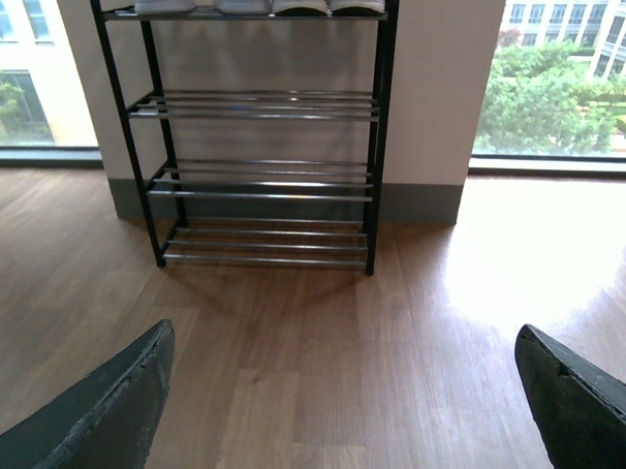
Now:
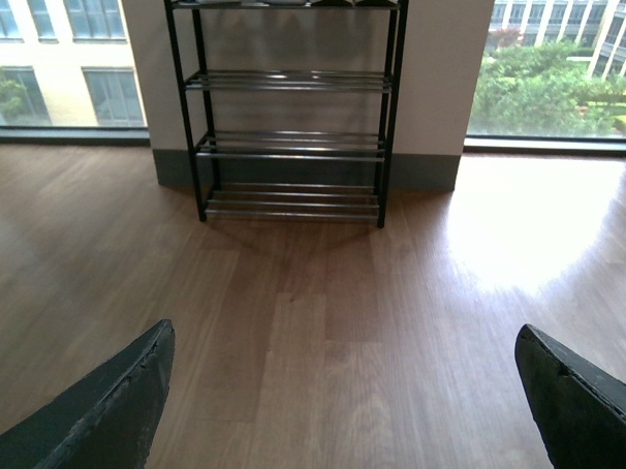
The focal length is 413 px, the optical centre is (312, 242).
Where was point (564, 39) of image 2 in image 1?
[565, 39]
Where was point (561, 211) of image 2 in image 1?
[561, 211]
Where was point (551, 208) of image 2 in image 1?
[551, 208]
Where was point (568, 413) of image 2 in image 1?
on the gripper
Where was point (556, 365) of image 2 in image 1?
on the gripper
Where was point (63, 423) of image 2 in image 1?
on the gripper
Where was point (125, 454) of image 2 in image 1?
on the gripper
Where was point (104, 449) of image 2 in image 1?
on the gripper
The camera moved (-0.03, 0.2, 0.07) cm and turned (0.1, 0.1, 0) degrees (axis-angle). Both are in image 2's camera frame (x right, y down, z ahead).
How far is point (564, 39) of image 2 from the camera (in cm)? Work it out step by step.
Match in image 1: (565, 39)
Lens distortion: small
With the camera's turn undone = (565, 39) rotated by (-0.1, -0.1, 0) degrees = (564, 40)
Parallax in y = 40 − 39 = 1 px, too small to triangulate
Depth ≈ 135.2 cm
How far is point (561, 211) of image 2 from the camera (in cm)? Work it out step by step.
Match in image 1: (561, 211)
Lens distortion: small
With the camera's turn undone = (561, 211) rotated by (-0.1, -0.1, 0) degrees = (560, 212)
Parallax in x = 560 − 561 = -1 px, too small to triangulate
Depth ≈ 119.0 cm
